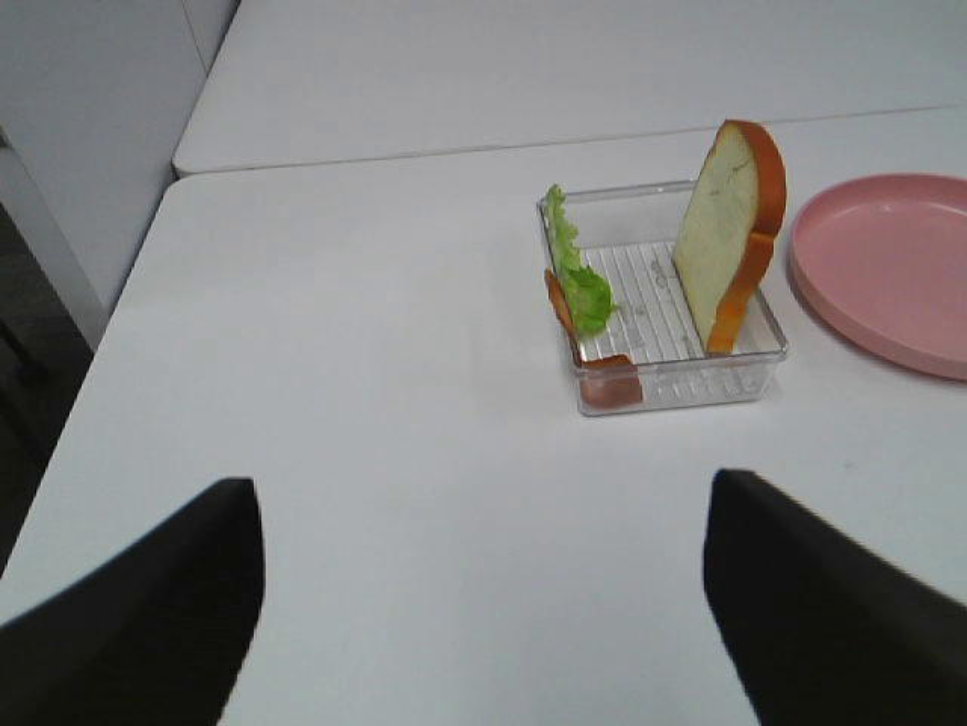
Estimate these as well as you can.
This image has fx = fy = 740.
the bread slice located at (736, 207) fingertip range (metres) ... 0.406
